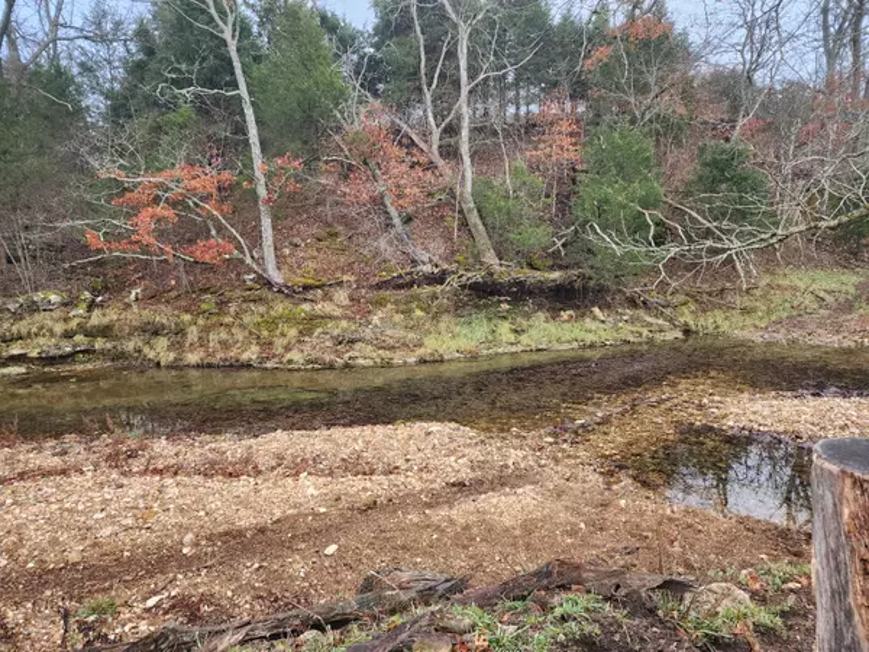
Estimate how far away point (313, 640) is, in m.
3.475
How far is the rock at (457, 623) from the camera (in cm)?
302.5
